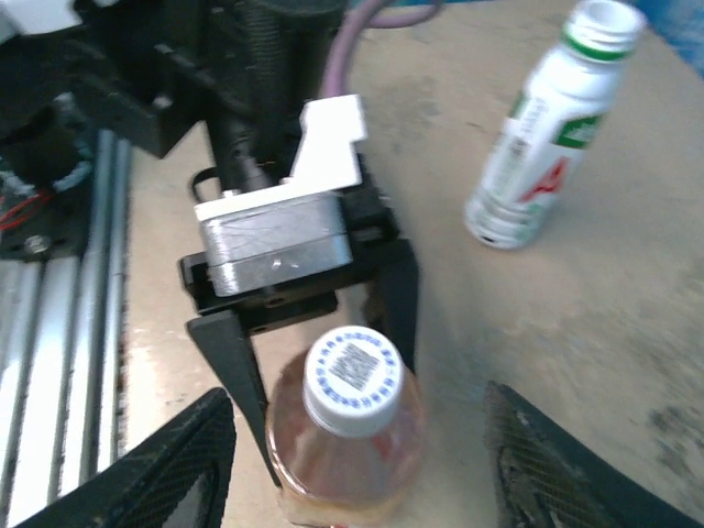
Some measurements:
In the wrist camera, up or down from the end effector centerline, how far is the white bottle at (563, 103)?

Up 0.036 meters.

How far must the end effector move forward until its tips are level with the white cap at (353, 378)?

0.027 meters.

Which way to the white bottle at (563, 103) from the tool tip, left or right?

Right.

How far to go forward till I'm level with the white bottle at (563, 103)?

0.216 meters.

